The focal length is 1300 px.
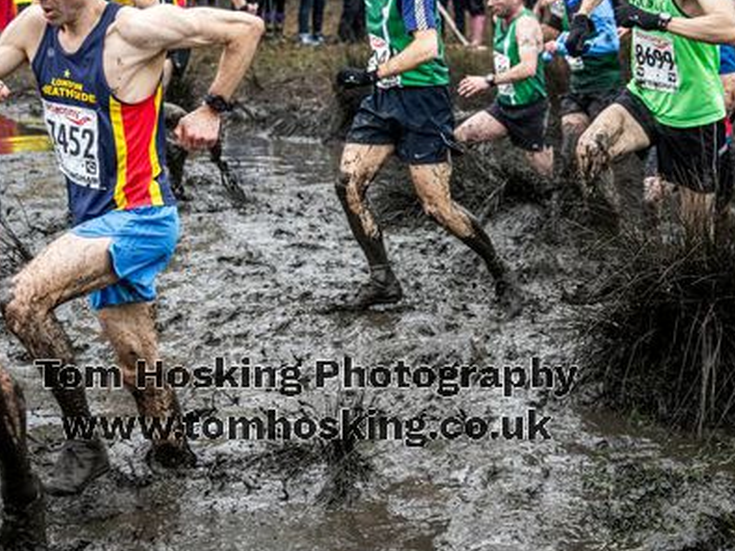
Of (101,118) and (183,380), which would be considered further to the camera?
(183,380)

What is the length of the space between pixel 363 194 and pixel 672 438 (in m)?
2.34

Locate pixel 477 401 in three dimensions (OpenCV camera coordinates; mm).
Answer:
(476, 546, 5692)

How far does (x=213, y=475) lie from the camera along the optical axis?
4778 millimetres

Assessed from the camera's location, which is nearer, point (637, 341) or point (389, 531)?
point (389, 531)

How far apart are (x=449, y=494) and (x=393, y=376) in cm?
131

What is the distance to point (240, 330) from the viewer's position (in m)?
6.52

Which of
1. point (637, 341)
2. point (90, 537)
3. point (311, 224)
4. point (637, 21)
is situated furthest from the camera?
point (311, 224)

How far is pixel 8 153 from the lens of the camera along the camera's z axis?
10.6 meters

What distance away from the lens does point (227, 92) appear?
4.49 m

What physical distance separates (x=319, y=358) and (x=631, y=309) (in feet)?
4.86

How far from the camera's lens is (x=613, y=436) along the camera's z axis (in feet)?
17.4

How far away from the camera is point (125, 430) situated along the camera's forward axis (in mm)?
5157

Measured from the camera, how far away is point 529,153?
8.76 meters

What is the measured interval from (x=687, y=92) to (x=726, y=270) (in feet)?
5.38

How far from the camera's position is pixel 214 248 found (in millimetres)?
8026

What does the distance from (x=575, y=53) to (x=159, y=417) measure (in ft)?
12.0

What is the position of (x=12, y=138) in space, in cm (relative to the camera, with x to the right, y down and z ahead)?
(-314, -121, 1134)

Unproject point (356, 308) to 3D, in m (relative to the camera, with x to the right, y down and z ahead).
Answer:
(-0.06, 0.17, 6.89)

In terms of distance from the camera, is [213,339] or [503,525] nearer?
[503,525]

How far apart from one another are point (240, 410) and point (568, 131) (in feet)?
13.7

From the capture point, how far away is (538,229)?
8267 mm

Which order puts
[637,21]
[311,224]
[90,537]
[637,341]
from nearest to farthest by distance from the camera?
1. [90,537]
2. [637,341]
3. [637,21]
4. [311,224]
